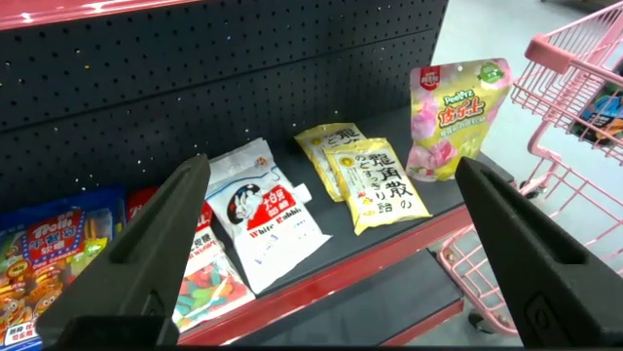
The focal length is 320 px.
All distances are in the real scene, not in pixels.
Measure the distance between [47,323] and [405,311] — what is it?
86.3cm

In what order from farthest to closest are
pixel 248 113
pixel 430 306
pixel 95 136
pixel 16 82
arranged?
pixel 430 306, pixel 248 113, pixel 95 136, pixel 16 82

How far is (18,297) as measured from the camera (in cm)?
40.8

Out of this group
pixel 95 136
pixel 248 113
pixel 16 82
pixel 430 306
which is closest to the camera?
pixel 16 82

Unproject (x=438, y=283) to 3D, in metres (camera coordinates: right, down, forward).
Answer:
(0.348, 0.277, 0.862)

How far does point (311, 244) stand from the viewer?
48.2cm

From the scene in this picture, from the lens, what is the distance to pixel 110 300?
0.068 m

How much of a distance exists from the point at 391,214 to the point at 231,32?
375 millimetres

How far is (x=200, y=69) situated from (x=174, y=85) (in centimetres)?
4.6

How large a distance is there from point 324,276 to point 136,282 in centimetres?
42.1

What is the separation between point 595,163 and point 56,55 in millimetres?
1840

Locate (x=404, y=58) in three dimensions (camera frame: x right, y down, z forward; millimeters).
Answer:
(195, -252, 657)

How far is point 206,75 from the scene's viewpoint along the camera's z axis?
503mm

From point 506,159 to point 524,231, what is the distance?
4.472 ft

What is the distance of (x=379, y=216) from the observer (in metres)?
0.508

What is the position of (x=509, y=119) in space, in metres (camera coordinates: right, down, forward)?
(0.888, -0.274, 1.410)

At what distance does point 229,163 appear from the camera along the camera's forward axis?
52.7 cm

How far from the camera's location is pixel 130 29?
1.379 feet

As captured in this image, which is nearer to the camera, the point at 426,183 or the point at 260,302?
the point at 260,302

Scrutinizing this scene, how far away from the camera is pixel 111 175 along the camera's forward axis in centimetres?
53.5

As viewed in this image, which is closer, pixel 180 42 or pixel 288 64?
pixel 180 42

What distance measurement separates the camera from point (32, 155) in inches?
18.24
